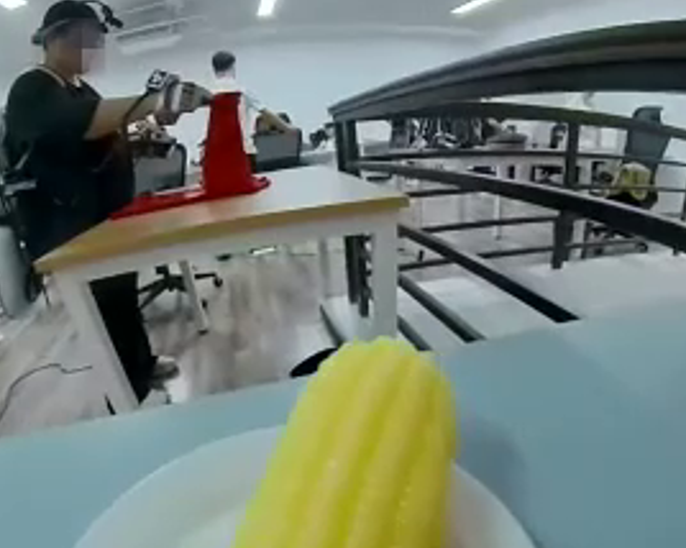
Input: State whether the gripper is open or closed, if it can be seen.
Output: No gripper fingers are visible, so can't tell.
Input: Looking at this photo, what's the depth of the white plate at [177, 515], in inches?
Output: 5.0 inches
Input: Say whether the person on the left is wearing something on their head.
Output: Yes, the person on the left is wearing dark headwear.
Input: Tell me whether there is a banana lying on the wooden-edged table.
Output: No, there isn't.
